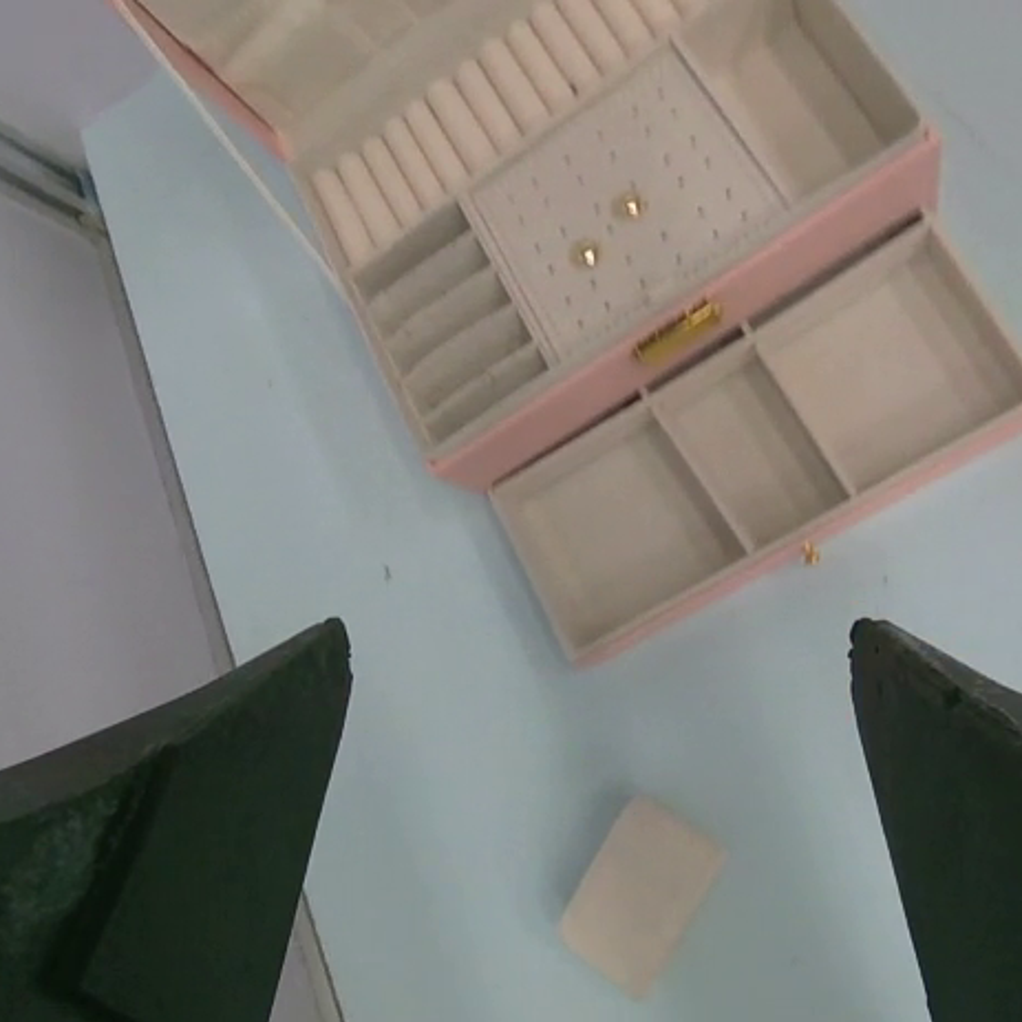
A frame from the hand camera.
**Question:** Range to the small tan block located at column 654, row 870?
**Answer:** 0.354 meters.

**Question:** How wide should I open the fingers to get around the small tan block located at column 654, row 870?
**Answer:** Maybe 0.045 meters.

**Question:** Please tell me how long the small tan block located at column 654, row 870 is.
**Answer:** around 0.068 meters

